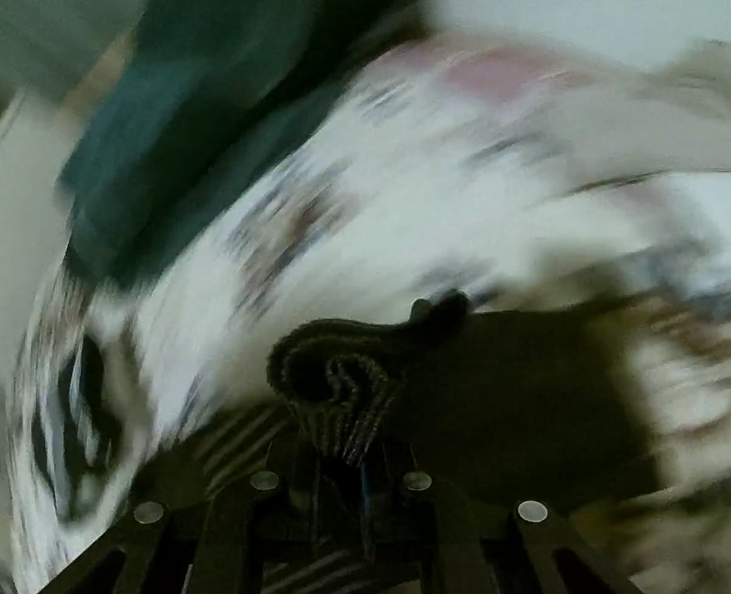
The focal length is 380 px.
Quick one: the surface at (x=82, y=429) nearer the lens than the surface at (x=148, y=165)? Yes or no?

yes

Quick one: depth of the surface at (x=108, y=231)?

roughly 19.3 inches

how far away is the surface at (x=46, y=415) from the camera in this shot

roughly 17.7 inches

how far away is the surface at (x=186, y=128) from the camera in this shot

roughly 17.4 inches

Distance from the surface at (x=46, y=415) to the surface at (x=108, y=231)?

roughly 13.2 inches

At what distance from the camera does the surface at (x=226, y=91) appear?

roughly 16.6 inches

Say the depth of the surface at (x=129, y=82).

roughly 19.4 inches

